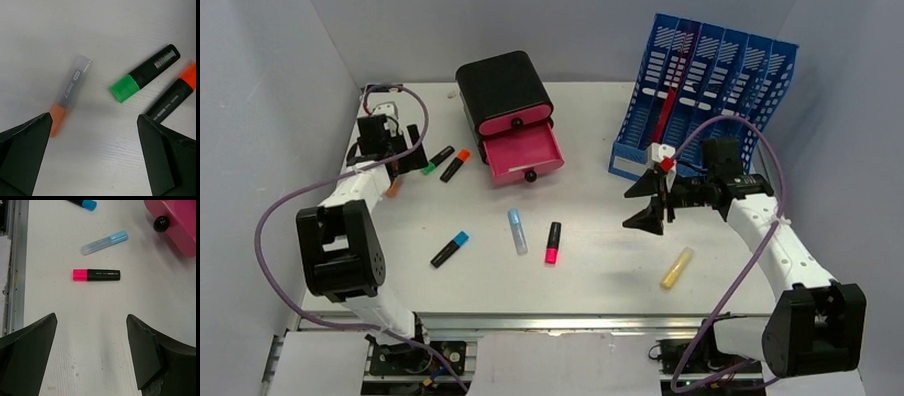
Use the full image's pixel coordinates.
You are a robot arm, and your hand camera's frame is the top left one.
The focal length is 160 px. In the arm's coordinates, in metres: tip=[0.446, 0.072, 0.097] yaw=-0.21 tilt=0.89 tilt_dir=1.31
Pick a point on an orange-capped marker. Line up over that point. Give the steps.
Orange-capped marker: at (178, 92)
Going straight down, the gripper lands at: (92, 111)
Error right in the picture ≈ 0.113 m
Error up in the picture ≈ 0.027 m
Picture right, in the arm's axes = (cos(yaw), sin(yaw)) = (cos(-0.21), sin(-0.21)) = (0.978, -0.208)
Picture up, in the arm's axes = (-sin(yaw), cos(yaw)) = (0.208, 0.978)
Move = error right * picture right + error up * picture up = 0.113 * (0.978, -0.208) + 0.027 * (0.208, 0.978) = (0.116, 0.003) m
Goal = tip + move = (0.446, 0.072) + (0.116, 0.003) = (0.562, 0.075) m
Length of the move = sqrt(0.116^2 + 0.003^2) = 0.116 m
Lined up already (within 0.02 m)? 0.116 >= 0.02, so no
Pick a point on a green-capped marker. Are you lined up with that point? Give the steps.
Green-capped marker: at (145, 72)
Going straight down, the gripper lands at: (92, 111)
Error right in the picture ≈ 0.069 m
Error up in the picture ≈ 0.052 m
Picture right, in the arm's axes = (cos(yaw), sin(yaw)) = (cos(-0.21), sin(-0.21)) = (0.978, -0.208)
Picture up, in the arm's axes = (-sin(yaw), cos(yaw)) = (0.208, 0.978)
Move = error right * picture right + error up * picture up = 0.069 * (0.978, -0.208) + 0.052 * (0.208, 0.978) = (0.078, 0.037) m
Goal = tip + move = (0.446, 0.072) + (0.078, 0.037) = (0.524, 0.109) m
Length of the move = sqrt(0.078^2 + 0.037^2) = 0.086 m
Lined up (within 0.02 m)? 0.086 >= 0.02, so no
